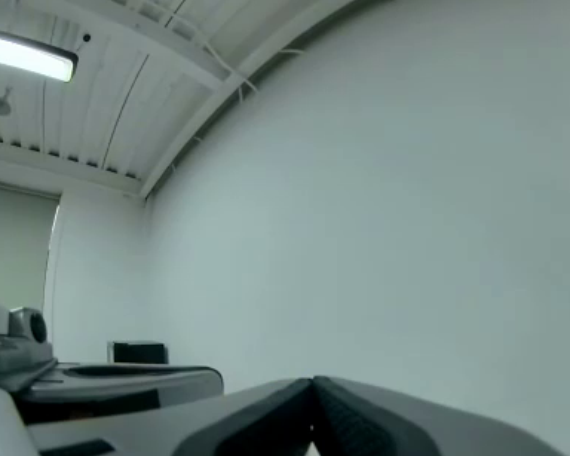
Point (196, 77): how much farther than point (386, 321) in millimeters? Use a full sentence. Taking point (386, 321) as the reference, point (196, 77) is farther away by 823 millimetres.
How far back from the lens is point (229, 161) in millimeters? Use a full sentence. The z-distance from the camera to point (229, 161) is 1418 millimetres.
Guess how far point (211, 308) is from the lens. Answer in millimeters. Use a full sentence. From the look of it, point (211, 308) is 1163 millimetres from the camera.
